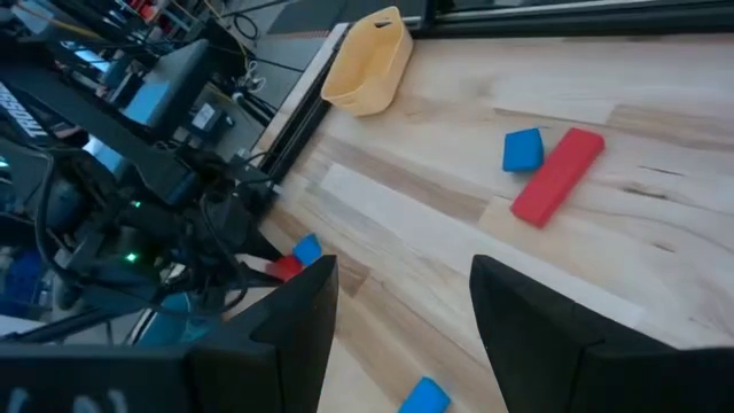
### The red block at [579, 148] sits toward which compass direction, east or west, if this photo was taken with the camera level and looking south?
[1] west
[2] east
1

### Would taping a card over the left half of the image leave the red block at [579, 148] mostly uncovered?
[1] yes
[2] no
1

